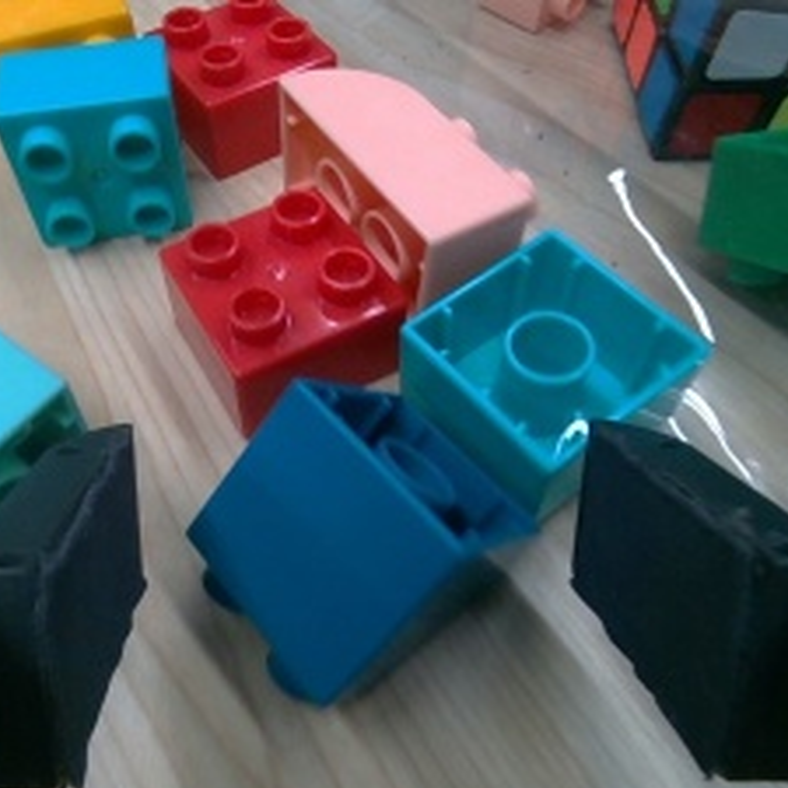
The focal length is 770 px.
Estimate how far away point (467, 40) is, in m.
0.19
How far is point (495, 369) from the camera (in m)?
0.12
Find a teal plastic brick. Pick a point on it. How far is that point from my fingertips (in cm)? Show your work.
Where the fingertips would meet: pixel (357, 464), depth: about 11.2 cm
Teal plastic brick: pixel (82, 103), depth: about 13.2 cm
Forward = object depth - fingertip depth = 13.2 - 11.2 = 2.0 cm
Right of the fingertips: about -4.6 cm
Down from the fingertips: about -6.2 cm
Straight-line distance = sqrt(forward^2 + right^2 + down^2) = sqrt(2.0^2 + (-4.6)^2 + (-6.2)^2) = 8.0 cm
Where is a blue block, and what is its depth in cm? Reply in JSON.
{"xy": [351, 520], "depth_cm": 9.2}
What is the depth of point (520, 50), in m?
0.19
